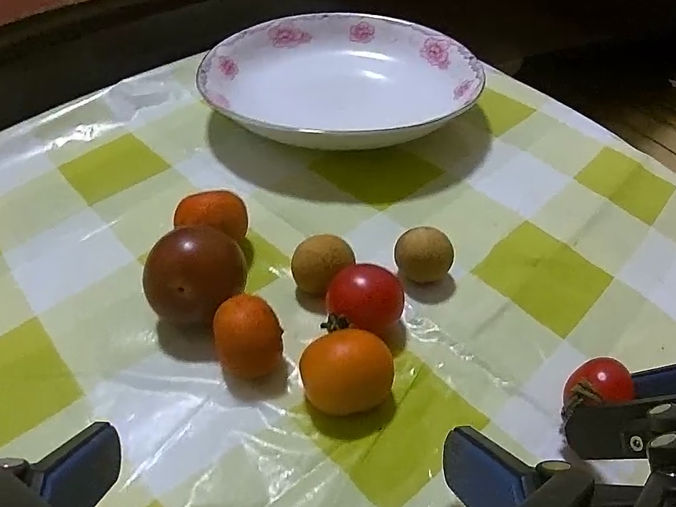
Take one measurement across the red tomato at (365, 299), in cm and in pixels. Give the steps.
Actual span ≈ 3.1 cm
Endpoints: (326, 294), (404, 305)
Apparent span = √((404 − 326)² + (305 − 294)²) = 79 px
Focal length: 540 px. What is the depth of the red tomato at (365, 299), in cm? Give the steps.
Depth = focal length × actual span ÷ apparent span = 540 × 3.1 ÷ 79 = 21.2 cm
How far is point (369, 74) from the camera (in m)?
0.352
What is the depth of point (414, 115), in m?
0.313
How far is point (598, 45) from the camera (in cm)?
72.4
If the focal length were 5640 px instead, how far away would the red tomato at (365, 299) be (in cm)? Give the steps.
Depth = focal length × actual span ÷ apparent span = 5640 × 3.1 ÷ 79 = 221.3 cm
